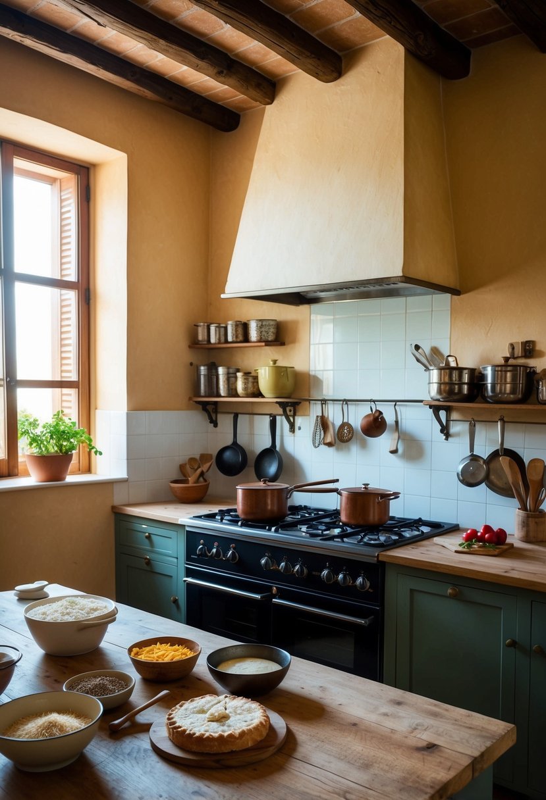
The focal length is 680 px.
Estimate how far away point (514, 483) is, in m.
2.715
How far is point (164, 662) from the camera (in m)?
1.488
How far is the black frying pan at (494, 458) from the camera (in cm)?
291.2
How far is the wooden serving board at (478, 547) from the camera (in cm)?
255.3
